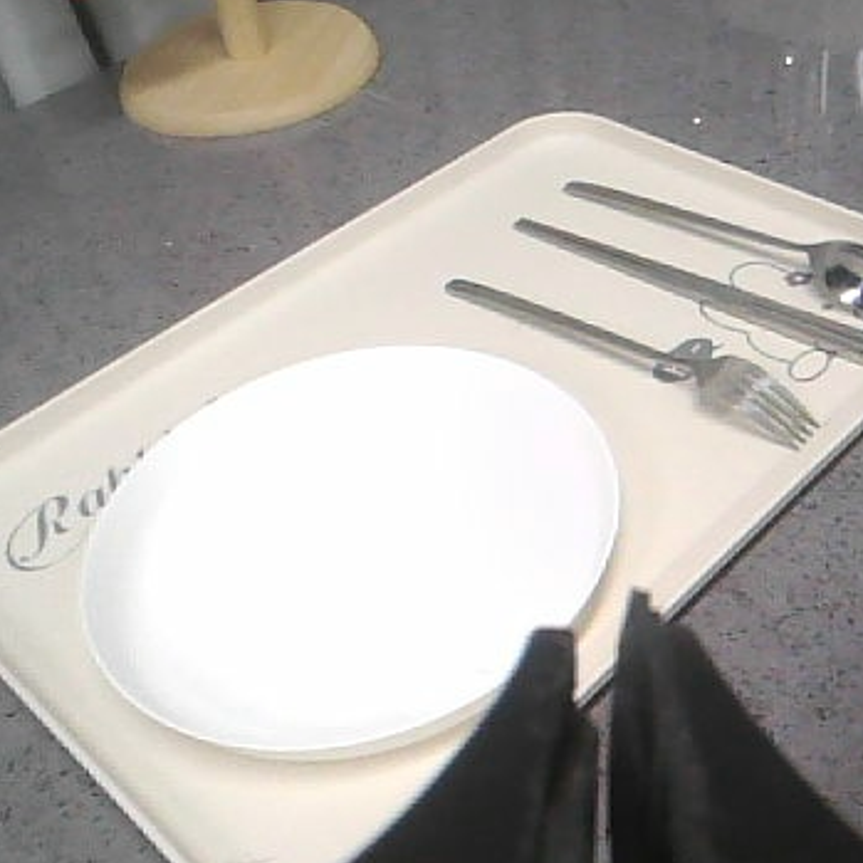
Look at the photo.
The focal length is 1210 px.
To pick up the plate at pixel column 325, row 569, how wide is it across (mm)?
181 millimetres.
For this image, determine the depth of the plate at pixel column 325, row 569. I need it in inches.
16.8 inches.
